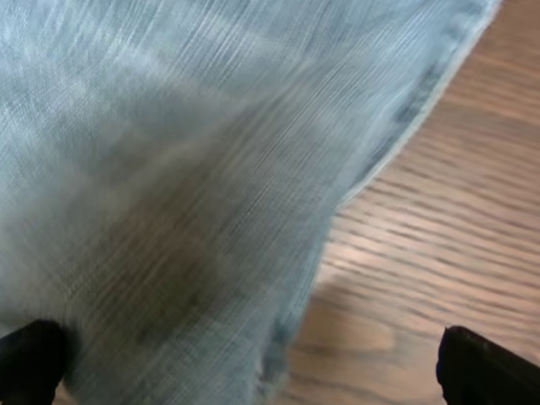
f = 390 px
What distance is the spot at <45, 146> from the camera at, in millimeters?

109 millimeters

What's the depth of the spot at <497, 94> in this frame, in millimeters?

153 millimeters

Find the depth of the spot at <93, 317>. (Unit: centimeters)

9.9 centimeters

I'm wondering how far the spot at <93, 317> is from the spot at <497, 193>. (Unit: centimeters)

14.4 centimeters

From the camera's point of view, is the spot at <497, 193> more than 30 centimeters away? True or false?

false

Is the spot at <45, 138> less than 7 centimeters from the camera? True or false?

false

